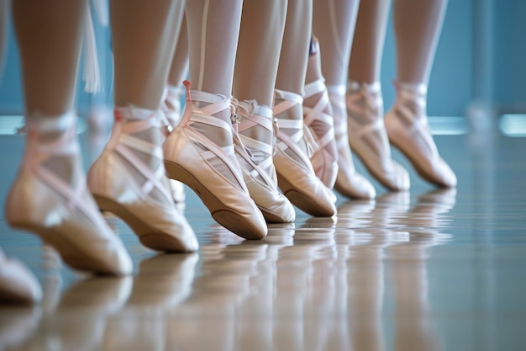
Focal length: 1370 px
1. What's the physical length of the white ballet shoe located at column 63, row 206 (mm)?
240 millimetres end to end.
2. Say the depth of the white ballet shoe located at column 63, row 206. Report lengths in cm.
Its depth is about 194.4 centimetres.
